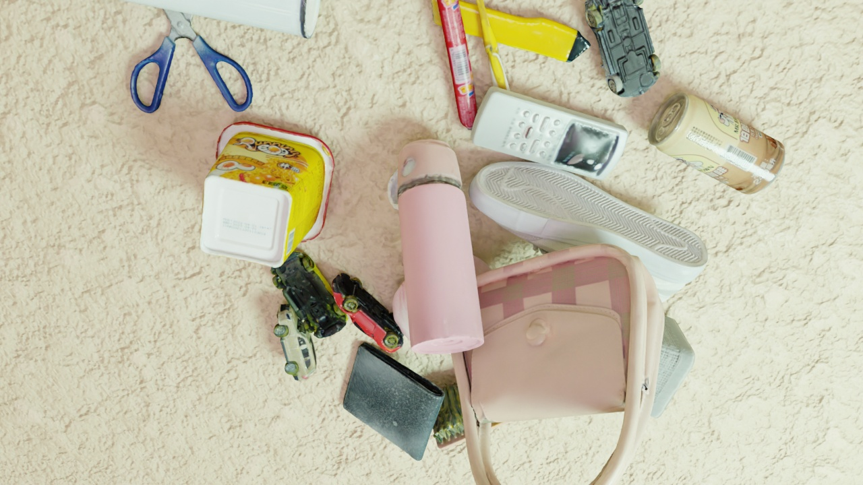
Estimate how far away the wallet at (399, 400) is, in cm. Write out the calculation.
Edges: (349, 374), (433, 427)
Actual size ~ 11.5 cm
Size in the image = sqrt((433 - 349)**2 + (427 - 374)**2) = 99 px
Focal length ~ 620 px
Distance from the camera = focal length * actual size / size in the image = 620 * 11.5 / 99 = 72.0 cm
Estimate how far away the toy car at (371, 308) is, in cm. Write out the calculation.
Edges: (334, 278), (401, 346)
Actual size ~ 10.6 cm
Size in the image = sqrt((401 - 334)**2 + (346 - 278)**2) = 95 px
Distance from the camera = focal length * actual size / size in the image = 620 * 10.6 / 95 = 69.2 cm
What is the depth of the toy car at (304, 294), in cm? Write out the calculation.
Edges: (290, 254), (334, 334)
Actual size ~ 10.0 cm
Size in the image = sqrt((334 - 290)**2 + (334 - 254)**2) = 91 px
Distance from the camera = focal length * actual size / size in the image = 620 * 10.0 / 91 = 68.1 cm
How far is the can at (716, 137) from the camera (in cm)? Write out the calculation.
Edges: (656, 113), (776, 175)
Actual size ~ 13.0 cm
Size in the image = sqrt((776 - 656)**2 + (175 - 113)**2) = 135 px
Distance from the camera = focal length * actual size / size in the image = 620 * 13.0 / 135 = 59.7 cm
